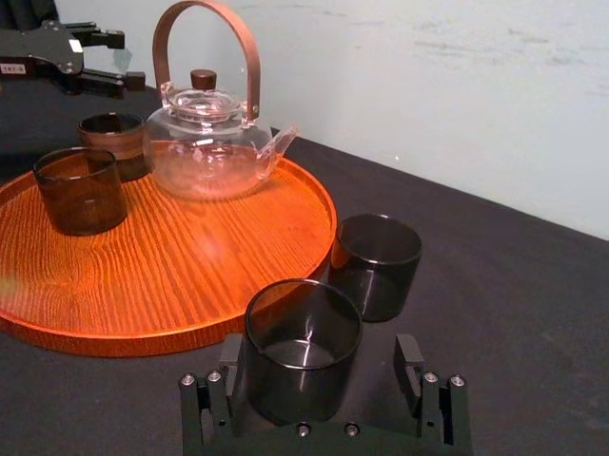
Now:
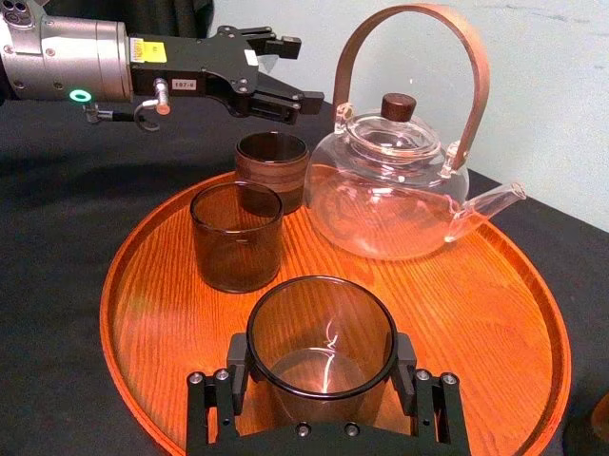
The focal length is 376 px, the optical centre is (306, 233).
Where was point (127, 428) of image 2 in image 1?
out of view
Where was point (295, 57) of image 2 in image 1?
[122, 47]
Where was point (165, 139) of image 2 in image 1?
[13, 134]
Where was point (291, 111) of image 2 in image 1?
[117, 87]
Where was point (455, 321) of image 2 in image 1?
[265, 230]
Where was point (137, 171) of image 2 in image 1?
out of view
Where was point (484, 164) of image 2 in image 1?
[307, 131]
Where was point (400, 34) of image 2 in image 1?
[226, 31]
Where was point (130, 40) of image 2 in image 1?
out of view
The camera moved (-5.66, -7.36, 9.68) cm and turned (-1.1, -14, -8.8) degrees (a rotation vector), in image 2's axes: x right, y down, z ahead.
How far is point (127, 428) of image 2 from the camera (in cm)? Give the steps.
Match in image 1: out of view, so can't triangulate
Estimated depth ≈ 20.0 cm
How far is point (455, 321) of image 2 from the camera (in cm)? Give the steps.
Match in image 1: (265, 230)
Lens distortion: small
Without the rotation = (265, 230) rotated by (1.1, 14, 8.8) degrees = (359, 224)
Disparity in y = 224 − 321 = -97 px
Pixels from centre = 224 − 233 = -9 px
Depth = (focal length × move down − pixels from centre × move ahead) / disparity = (376 × (-7.36) − (-9) × 9.68) / (-97) = (-2767.36 − (-87.12)) / (-97) = -2680.24 / (-97) = 27.6 cm
